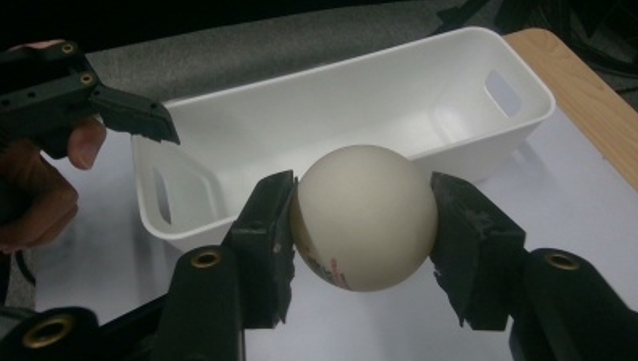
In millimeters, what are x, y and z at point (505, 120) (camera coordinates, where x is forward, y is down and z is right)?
(282, -49, 152)

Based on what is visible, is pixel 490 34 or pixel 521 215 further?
pixel 521 215

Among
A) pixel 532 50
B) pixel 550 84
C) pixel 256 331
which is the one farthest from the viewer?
pixel 532 50

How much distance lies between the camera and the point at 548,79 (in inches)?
15.95

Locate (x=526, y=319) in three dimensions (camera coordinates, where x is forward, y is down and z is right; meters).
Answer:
(0.062, 0.025, 0.038)

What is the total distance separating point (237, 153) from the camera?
0.300 meters

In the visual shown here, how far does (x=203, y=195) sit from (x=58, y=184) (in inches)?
4.10

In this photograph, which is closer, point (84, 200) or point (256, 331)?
point (256, 331)

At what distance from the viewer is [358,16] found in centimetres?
143.7

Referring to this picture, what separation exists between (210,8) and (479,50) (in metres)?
1.134

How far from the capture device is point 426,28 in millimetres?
1400

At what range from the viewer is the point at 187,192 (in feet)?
0.901

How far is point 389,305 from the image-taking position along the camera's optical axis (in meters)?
0.263

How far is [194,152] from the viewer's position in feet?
0.918

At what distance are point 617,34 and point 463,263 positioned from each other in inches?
68.87

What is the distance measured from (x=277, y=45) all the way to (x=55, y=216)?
1273 mm

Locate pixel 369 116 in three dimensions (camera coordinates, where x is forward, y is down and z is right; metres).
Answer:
(0.321, -0.058, 0.047)

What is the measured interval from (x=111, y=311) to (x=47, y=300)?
0.175 ft

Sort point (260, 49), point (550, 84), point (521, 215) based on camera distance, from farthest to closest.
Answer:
1. point (260, 49)
2. point (550, 84)
3. point (521, 215)

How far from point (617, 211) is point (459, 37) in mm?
206

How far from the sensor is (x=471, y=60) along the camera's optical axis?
0.963 feet

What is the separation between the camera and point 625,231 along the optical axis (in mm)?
289

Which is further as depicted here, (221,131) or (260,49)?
(260,49)
